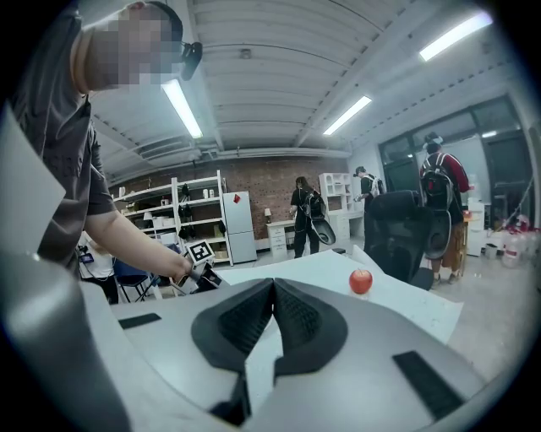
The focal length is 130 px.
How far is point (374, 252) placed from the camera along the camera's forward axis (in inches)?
30.99

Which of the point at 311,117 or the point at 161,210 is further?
the point at 161,210

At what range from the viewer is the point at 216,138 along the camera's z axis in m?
2.316

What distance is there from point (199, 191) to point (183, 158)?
0.911 meters

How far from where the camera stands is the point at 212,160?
2.964 metres

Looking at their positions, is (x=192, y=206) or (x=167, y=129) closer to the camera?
(x=167, y=129)

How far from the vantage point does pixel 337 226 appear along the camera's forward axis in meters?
2.993

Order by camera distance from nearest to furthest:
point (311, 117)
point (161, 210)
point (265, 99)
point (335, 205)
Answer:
point (265, 99) < point (311, 117) < point (161, 210) < point (335, 205)

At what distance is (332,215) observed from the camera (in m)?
3.122

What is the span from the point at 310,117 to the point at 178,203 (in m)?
3.275

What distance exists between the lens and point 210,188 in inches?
117.81

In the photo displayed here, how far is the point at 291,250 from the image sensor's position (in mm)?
3100

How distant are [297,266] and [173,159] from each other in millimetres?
3522

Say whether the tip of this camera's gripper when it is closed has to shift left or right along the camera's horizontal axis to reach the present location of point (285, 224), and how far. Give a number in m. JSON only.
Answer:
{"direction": "right", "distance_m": 0.255}

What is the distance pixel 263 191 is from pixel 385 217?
284.9cm

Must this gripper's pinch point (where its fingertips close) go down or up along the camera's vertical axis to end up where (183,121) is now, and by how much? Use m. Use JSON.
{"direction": "up", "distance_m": 1.428}

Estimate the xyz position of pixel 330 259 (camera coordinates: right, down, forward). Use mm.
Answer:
(311, 235, 649)

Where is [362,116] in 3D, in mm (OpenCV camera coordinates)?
(1953, -2243, 2059)

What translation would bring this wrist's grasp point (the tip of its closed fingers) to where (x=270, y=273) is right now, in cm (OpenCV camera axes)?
(-1.3, 23.3, 50.0)

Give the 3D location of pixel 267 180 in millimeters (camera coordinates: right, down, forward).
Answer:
(-175, -968, 3298)

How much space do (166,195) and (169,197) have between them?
0.345 ft

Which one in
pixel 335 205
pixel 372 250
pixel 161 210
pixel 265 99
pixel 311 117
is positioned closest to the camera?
pixel 372 250

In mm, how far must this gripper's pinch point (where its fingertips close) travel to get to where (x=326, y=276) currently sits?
501

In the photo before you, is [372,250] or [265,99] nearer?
[372,250]

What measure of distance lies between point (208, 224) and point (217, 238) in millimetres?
648

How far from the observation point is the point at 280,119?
2270 mm

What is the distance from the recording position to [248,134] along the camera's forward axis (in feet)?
8.784
